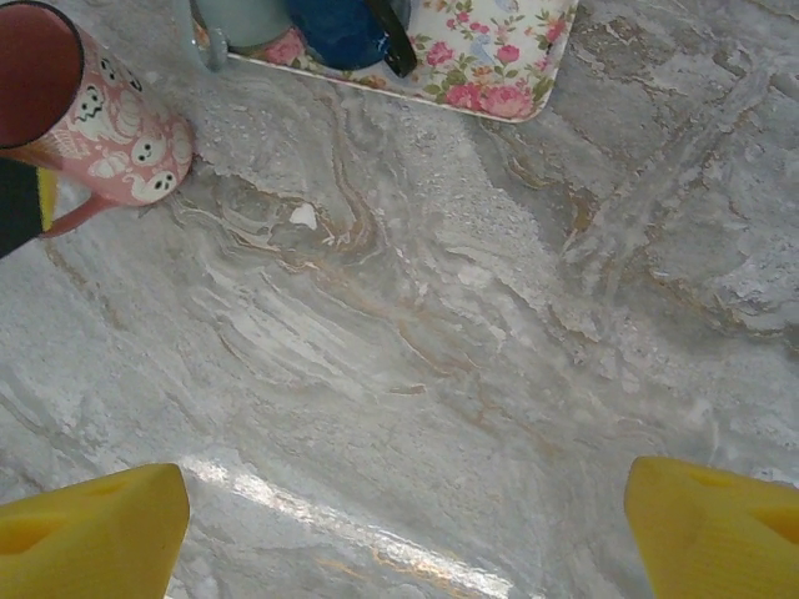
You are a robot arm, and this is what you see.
**Would a gripper entering from the left border of the photo reach the pale grey mug at pixel x=244, y=19 sooner than one entering from the right border?**
Yes.

**From the camera's own point of view, is the pale grey mug at pixel x=244, y=19 toward its left or right?**
Left.

